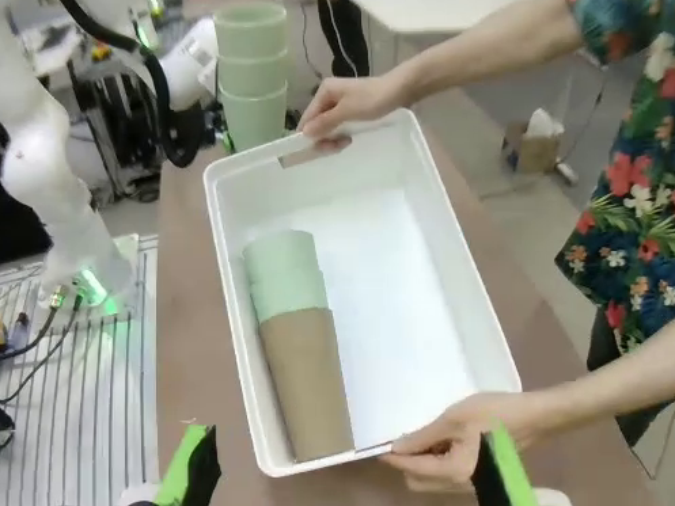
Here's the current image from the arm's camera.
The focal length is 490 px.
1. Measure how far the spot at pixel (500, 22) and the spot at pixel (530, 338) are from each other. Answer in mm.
435 mm
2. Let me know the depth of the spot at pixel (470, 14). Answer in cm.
181 cm
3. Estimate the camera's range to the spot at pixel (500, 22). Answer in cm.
52 cm
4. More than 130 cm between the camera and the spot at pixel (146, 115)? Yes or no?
Yes
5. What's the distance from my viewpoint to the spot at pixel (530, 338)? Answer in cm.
66 cm
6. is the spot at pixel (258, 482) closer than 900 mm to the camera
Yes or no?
Yes
